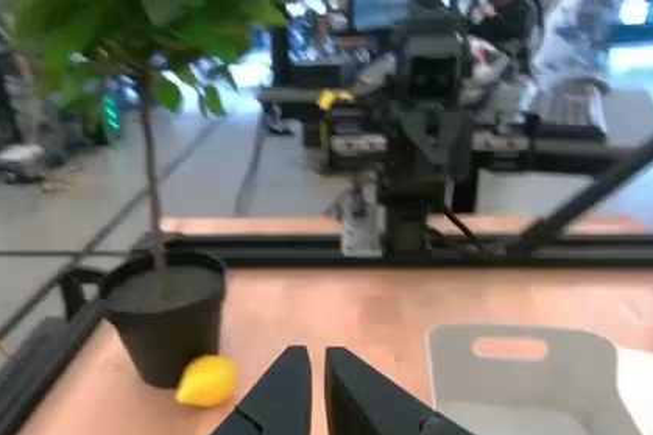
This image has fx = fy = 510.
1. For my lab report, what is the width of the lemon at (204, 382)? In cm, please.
4.8 centimeters
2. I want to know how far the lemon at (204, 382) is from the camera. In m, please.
0.441 meters
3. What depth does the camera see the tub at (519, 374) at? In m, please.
0.413 meters
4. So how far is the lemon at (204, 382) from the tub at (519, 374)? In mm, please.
264 millimeters
